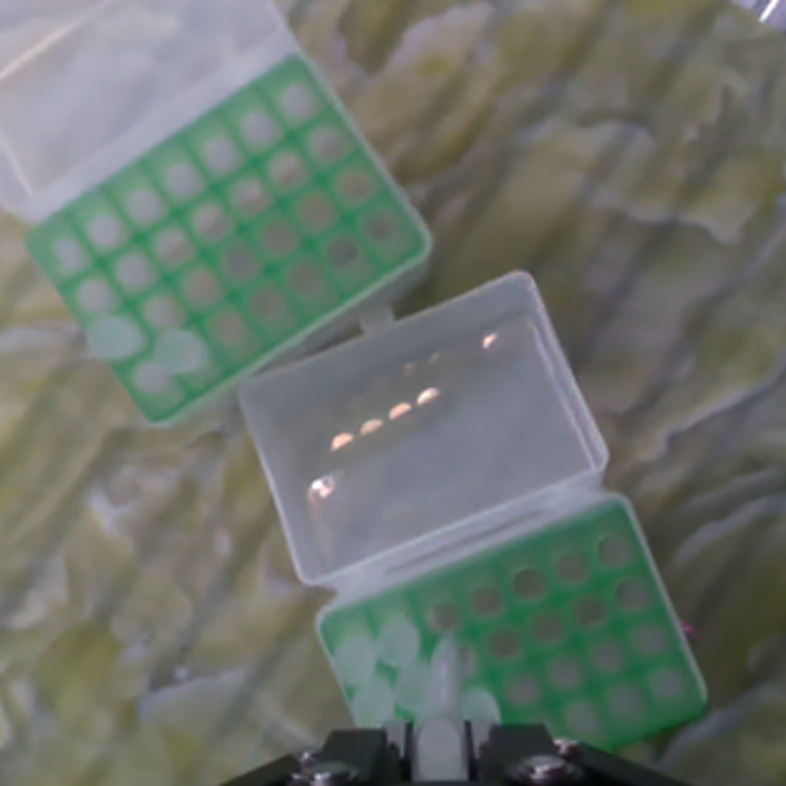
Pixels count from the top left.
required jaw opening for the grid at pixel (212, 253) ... 3 inches.
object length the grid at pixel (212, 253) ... 5 inches.
